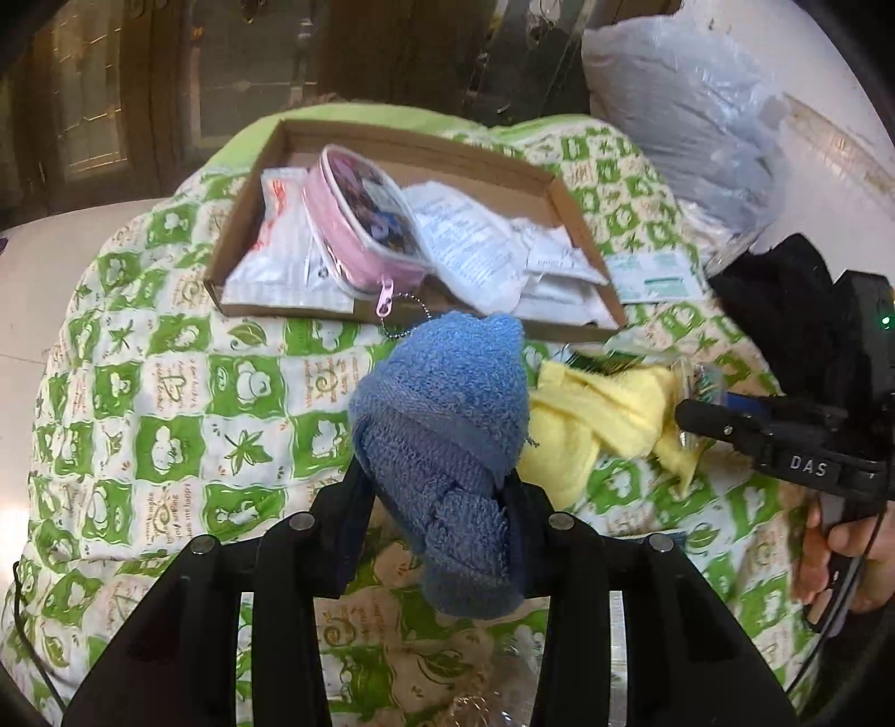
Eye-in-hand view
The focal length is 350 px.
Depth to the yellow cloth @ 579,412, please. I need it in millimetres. Approximately 179 mm
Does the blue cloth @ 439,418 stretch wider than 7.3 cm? No
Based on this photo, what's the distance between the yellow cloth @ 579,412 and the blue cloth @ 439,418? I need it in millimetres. Approximately 120 mm
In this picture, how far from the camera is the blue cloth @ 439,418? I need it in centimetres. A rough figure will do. Approximately 9 cm
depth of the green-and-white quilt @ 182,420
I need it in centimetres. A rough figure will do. Approximately 15 cm
